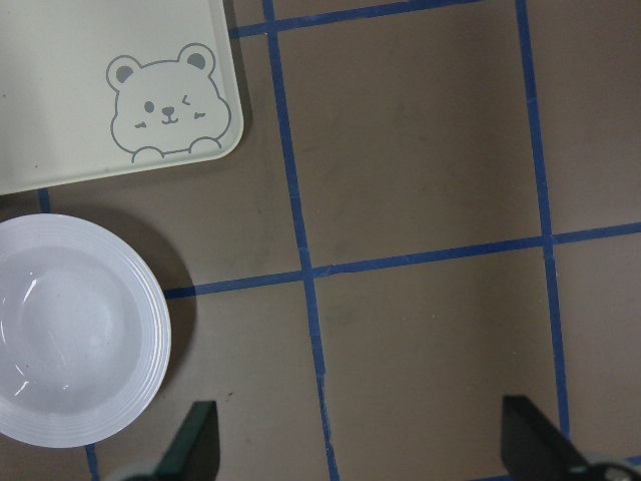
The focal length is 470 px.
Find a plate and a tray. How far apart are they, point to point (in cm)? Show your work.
Plate: pixel (75, 331), depth ~ 46.4 cm
Tray: pixel (109, 90), depth ~ 44.5 cm
Offset in the image plane ~ 23.8 cm
Depth offset = 46.4 - 44.5 = 1.9 cm
Straight-line distance = sqrt(offset in the image plane**2 + depth offset**2) = sqrt(23.8**2 + 1.9**2) = 23.9 cm
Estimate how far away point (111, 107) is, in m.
0.446
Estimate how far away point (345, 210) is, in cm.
45.7
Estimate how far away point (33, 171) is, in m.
0.453
